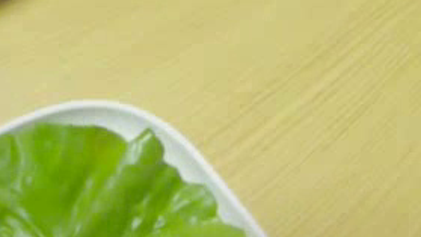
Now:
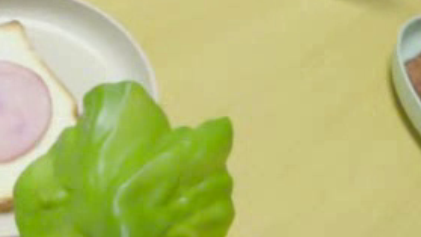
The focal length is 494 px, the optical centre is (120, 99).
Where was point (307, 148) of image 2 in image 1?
out of view
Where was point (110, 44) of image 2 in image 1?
out of view
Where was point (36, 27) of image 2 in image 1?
out of view
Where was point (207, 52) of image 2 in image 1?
out of view
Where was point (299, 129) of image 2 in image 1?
out of view
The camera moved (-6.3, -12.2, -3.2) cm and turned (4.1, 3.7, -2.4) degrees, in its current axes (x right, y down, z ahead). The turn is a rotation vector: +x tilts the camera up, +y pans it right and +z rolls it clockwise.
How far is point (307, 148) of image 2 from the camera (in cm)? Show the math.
Same point in image 1: out of view, so can't triangulate
Depth by eye: about 32.5 cm
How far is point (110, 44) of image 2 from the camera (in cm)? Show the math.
Same point in image 1: out of view, so can't triangulate
Depth by eye: about 33.5 cm
